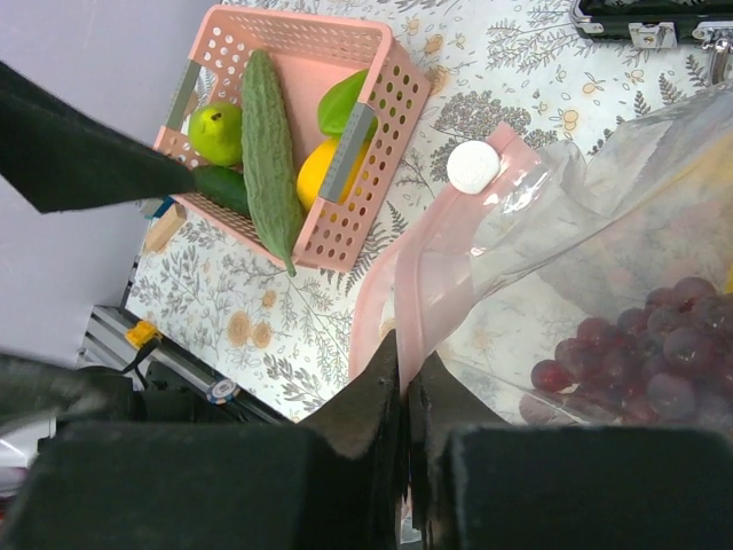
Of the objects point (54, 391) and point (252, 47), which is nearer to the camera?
point (54, 391)

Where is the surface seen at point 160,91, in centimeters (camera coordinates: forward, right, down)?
(77.3, -30.7, -27.6)

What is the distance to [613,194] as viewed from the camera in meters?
0.33

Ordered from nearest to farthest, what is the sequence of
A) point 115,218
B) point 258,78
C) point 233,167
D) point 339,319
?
point 339,319 < point 258,78 < point 233,167 < point 115,218

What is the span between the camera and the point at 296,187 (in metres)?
0.47

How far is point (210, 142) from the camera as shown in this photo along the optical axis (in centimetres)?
54.8

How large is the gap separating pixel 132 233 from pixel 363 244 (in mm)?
482

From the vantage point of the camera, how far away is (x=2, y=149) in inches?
7.85

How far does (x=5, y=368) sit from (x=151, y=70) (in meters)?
0.73

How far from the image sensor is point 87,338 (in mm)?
791

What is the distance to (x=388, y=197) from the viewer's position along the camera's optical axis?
46.3 cm

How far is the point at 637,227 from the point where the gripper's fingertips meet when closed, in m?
0.25

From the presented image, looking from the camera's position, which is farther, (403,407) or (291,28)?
(291,28)

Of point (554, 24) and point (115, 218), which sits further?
point (115, 218)

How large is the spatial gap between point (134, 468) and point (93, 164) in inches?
7.89

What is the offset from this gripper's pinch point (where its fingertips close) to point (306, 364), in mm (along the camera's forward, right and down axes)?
(342, -70, 68)

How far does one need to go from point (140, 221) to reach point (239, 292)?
12.45 inches

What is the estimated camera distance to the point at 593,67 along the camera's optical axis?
360 mm

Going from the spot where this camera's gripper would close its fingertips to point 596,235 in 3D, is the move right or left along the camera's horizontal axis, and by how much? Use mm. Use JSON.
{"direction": "right", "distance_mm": 148}

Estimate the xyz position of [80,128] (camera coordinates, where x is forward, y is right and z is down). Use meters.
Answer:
(0.192, -0.105, -0.054)

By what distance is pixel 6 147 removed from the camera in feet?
0.65

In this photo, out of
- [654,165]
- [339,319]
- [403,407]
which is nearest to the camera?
[403,407]

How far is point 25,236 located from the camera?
2.320 ft

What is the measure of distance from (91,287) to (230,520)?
856 mm

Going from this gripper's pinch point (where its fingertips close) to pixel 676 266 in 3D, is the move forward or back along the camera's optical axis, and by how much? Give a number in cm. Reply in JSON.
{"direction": "forward", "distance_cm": 15.2}

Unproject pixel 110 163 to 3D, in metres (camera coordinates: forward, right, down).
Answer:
(0.203, -0.100, -0.044)

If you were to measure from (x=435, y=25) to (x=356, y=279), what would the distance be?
25.1 cm
